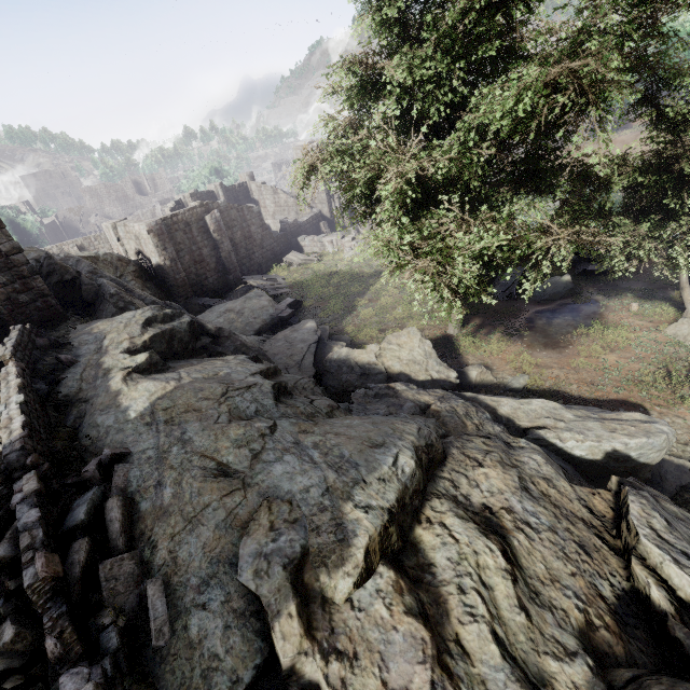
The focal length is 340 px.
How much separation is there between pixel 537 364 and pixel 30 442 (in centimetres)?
1461

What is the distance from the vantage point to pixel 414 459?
4816 millimetres

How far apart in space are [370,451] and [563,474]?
372 centimetres

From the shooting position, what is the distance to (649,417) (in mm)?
7832

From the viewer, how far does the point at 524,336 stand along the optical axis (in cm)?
1515

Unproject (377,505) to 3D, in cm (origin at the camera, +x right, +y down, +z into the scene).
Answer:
(39, 189, 406)

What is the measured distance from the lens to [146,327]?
31.5 feet

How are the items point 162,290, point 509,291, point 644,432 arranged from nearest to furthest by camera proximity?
point 644,432 < point 509,291 < point 162,290

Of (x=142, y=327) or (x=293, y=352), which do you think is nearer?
(x=142, y=327)

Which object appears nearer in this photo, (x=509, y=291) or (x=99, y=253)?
(x=509, y=291)

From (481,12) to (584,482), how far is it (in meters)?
10.2

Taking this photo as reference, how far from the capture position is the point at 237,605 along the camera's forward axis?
11.1 feet

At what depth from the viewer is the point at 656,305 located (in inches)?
583

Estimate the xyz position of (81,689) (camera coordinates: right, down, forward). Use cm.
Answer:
(-195, 255, 256)

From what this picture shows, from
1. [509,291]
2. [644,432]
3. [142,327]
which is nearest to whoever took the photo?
[644,432]

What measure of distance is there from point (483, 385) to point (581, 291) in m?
8.46

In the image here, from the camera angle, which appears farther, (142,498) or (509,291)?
(509,291)

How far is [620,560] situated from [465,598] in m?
2.48

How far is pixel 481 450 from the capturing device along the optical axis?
20.1 feet

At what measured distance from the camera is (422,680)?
9.54 ft

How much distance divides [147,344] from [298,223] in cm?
3031

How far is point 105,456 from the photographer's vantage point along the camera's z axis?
517cm

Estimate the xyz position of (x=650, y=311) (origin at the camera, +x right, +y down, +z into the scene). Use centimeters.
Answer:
(1264, -140, 1427)
